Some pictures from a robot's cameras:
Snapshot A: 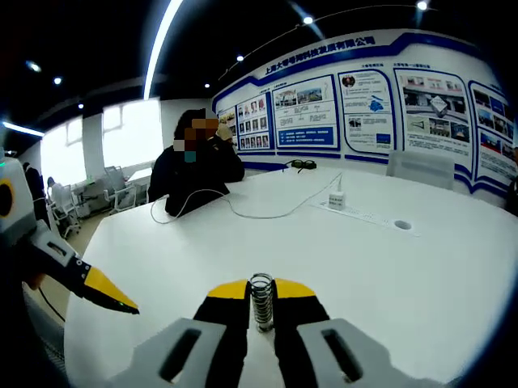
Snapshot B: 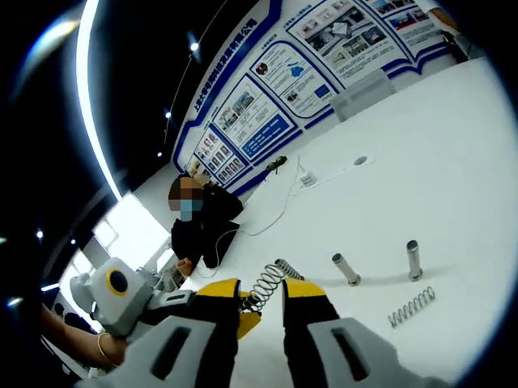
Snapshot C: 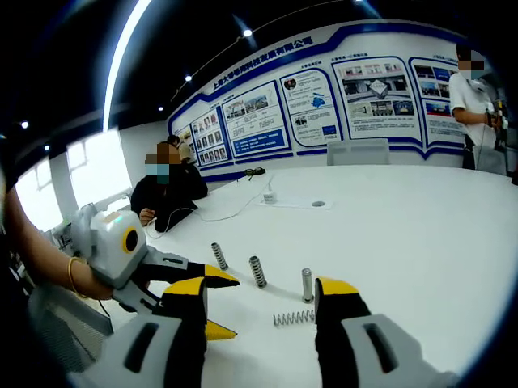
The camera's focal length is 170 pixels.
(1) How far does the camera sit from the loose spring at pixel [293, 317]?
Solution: 0.18 meters
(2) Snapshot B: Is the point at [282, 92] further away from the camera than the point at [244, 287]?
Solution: Yes
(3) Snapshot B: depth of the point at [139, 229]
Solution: 3.63 meters
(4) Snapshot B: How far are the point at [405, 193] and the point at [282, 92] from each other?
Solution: 2.21 meters
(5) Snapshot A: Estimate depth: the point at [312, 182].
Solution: 0.66 meters
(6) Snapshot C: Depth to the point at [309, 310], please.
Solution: 0.18 meters
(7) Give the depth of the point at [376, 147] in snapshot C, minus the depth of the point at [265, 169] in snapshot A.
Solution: -2.55 meters
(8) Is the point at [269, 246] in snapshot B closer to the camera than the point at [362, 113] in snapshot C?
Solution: Yes
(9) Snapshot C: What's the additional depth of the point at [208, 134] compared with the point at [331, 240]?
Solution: 2.97 meters
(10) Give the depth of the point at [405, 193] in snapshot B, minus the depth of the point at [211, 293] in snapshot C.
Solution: -0.05 meters
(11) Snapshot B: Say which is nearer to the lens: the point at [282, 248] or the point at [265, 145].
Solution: The point at [282, 248]
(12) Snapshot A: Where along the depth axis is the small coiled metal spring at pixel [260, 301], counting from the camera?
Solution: 0.11 meters
